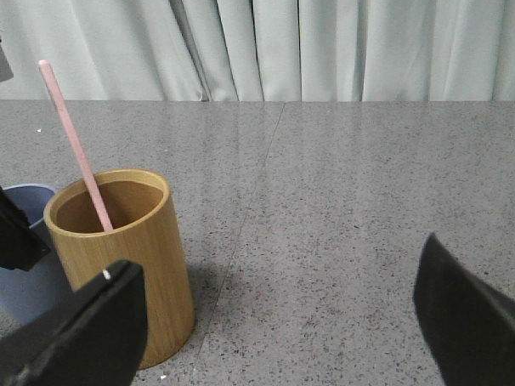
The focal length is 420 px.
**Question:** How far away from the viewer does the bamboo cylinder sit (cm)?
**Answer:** 26.9 cm.

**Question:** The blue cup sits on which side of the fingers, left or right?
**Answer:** Left.

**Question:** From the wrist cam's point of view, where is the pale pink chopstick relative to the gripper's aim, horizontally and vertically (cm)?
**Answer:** 16.2 cm left, 3.4 cm up.

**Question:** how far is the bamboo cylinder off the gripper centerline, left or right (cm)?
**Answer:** 8.4 cm left.

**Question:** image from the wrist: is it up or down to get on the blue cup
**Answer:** Down.

